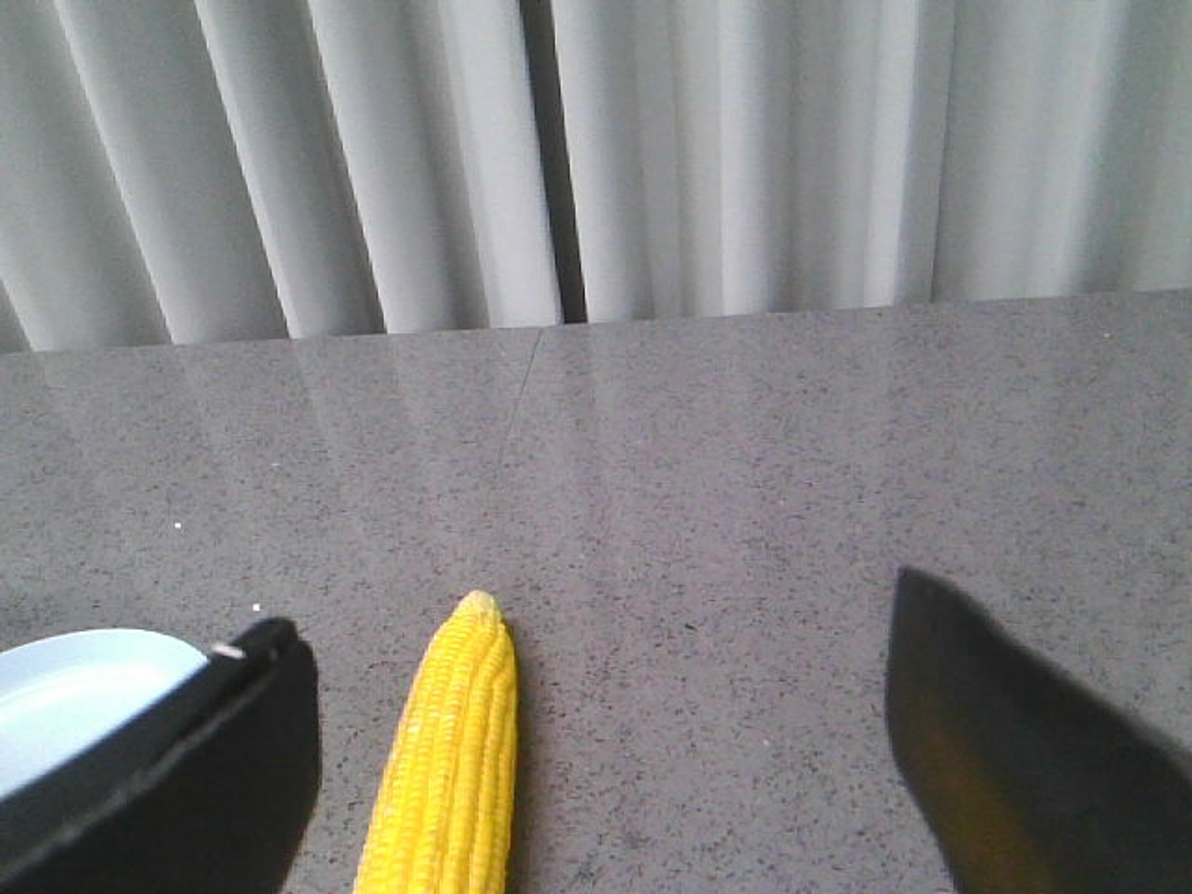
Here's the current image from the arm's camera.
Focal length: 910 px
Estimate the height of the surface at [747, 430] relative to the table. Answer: roughly 0.0 cm
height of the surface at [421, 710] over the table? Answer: roughly 4.6 cm
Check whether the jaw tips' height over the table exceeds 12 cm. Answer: yes
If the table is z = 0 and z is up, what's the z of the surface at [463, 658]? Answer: roughly 4.4 cm
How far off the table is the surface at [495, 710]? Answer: roughly 3.7 cm
